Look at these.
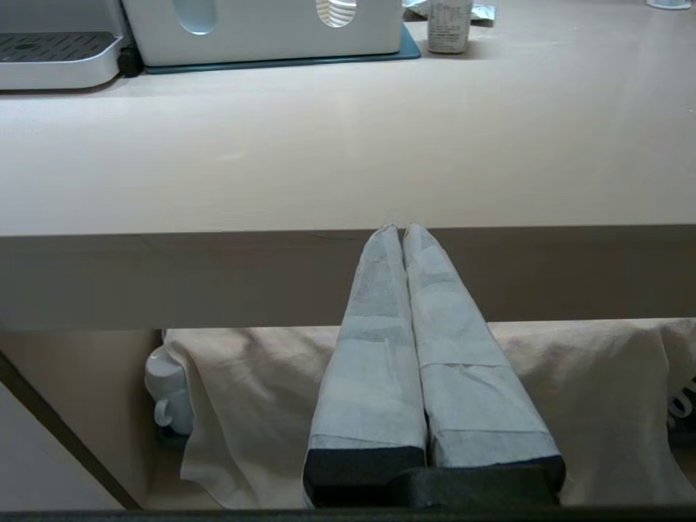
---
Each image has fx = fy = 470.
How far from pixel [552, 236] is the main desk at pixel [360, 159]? 0.150 meters.
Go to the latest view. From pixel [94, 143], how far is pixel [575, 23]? 0.589 meters.
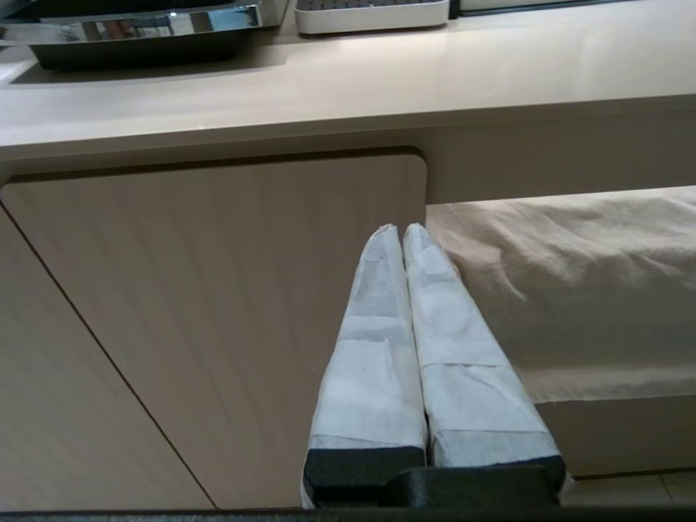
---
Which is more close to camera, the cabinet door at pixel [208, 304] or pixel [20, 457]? The cabinet door at pixel [208, 304].
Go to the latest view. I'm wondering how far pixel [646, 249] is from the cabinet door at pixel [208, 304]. 0.661 meters.
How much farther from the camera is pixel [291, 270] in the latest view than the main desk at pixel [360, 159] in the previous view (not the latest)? 0.169 meters.
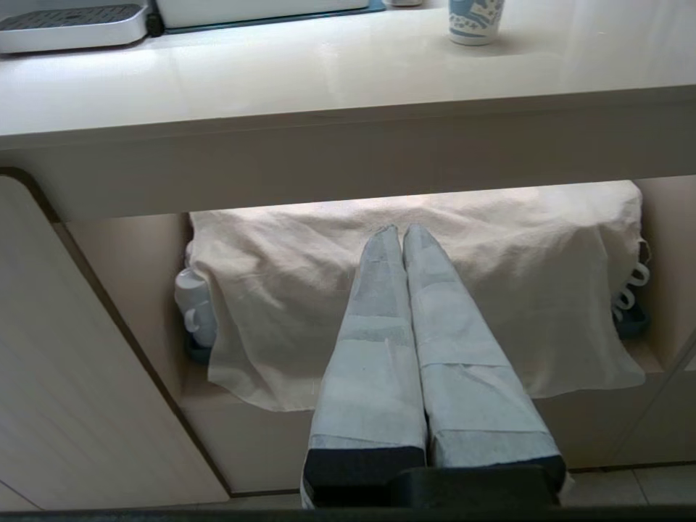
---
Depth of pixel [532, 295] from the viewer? 0.729 meters.
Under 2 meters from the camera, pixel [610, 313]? Yes.
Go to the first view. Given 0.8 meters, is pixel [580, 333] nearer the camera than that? Yes.
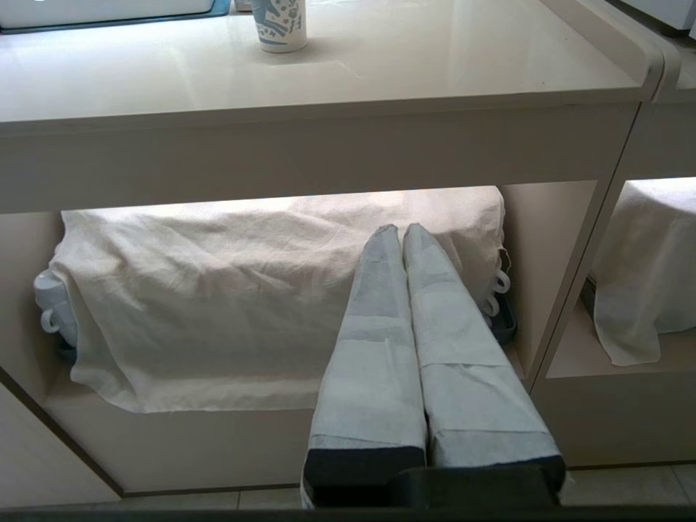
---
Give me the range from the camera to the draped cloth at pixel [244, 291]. 0.754 meters.
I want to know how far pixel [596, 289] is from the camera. 0.831 meters.
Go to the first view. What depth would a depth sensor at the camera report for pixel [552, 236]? 0.296 meters.
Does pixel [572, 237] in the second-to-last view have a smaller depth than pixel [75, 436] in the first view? No.
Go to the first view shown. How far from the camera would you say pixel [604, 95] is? 0.434 meters.
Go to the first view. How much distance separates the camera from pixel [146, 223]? 0.308 meters.
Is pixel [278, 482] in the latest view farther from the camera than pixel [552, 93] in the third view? Yes.
